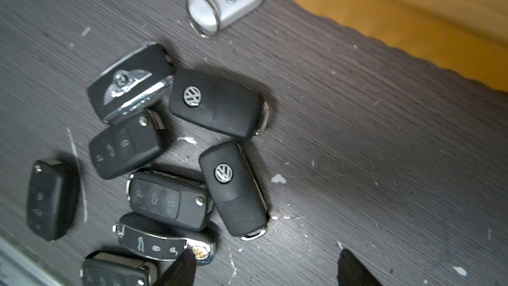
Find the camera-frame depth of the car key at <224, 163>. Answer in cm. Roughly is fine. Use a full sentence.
The car key at <224, 163> is at a depth of 13 cm.
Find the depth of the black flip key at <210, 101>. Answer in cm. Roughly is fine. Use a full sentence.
The black flip key at <210, 101> is at a depth of 13 cm.
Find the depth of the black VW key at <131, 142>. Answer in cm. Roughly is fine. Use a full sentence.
The black VW key at <131, 142> is at a depth of 14 cm.
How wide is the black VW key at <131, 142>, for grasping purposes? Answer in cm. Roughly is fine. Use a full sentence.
The black VW key at <131, 142> has a width of 3 cm.
